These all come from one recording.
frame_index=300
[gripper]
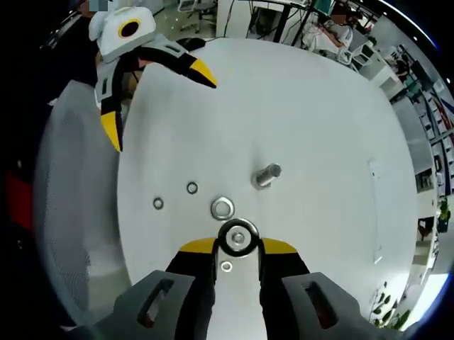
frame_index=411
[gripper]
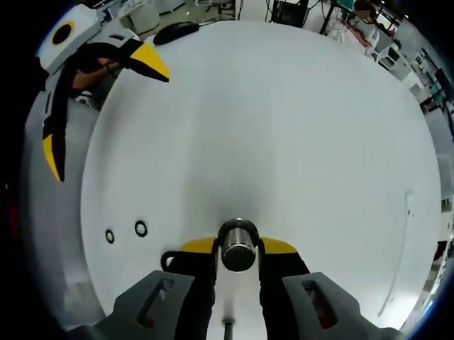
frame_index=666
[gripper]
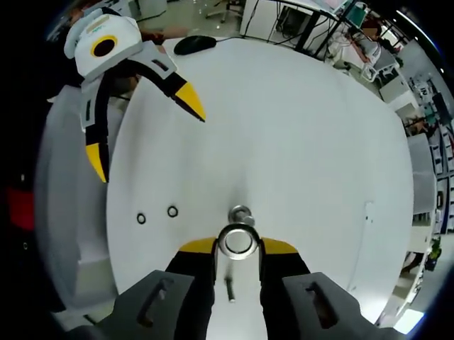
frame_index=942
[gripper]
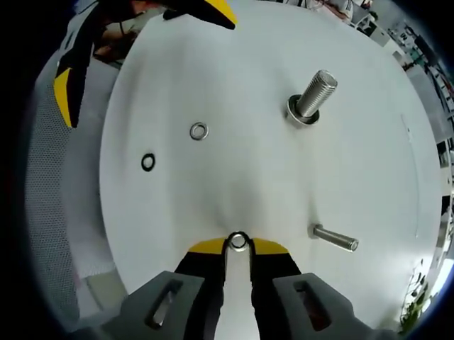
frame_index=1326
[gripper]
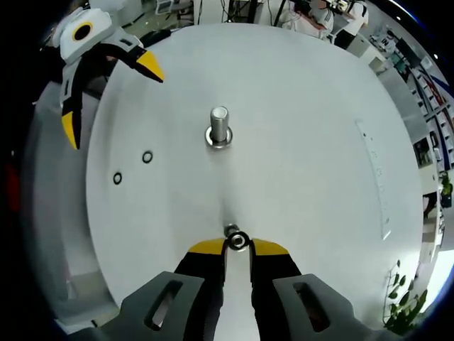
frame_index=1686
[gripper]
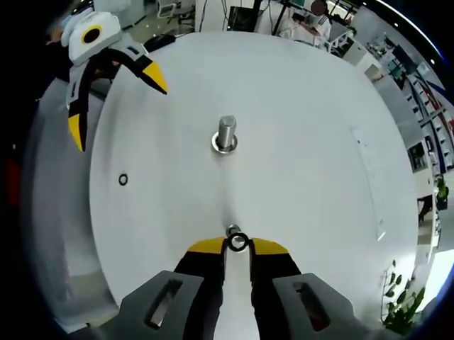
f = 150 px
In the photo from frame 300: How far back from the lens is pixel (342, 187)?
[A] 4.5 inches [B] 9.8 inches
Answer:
[B]
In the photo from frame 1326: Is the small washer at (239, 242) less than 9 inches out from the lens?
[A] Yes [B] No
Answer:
[A]
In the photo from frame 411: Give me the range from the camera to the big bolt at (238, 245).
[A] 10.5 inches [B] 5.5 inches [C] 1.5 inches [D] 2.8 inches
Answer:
[D]
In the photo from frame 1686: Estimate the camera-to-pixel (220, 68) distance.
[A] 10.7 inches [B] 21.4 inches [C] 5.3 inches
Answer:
[A]
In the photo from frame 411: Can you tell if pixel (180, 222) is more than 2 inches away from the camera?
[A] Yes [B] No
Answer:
[A]
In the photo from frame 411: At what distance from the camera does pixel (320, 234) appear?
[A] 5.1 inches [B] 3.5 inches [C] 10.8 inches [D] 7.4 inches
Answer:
[A]
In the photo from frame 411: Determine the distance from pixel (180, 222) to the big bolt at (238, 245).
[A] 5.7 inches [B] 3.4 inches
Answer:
[B]
